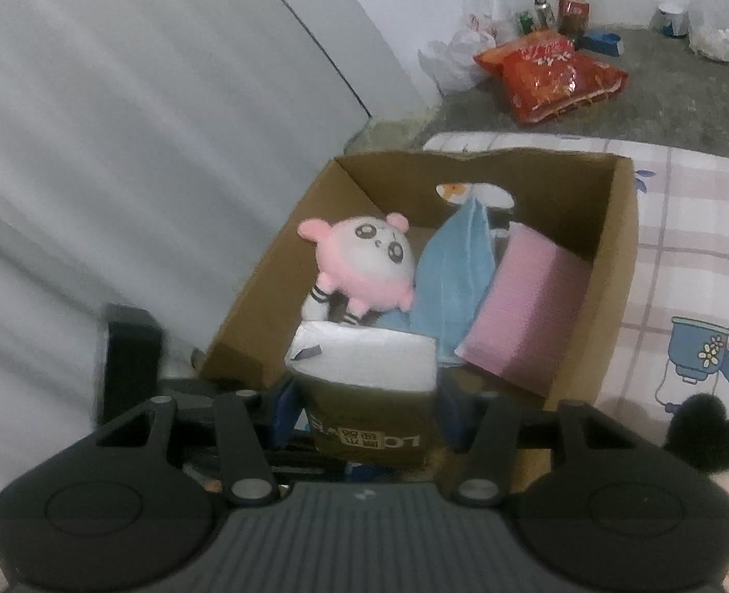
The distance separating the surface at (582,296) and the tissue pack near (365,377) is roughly 20.2 centimeters.
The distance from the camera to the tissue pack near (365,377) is 12.8 centimeters.
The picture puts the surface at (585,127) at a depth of 92.1 centimeters.
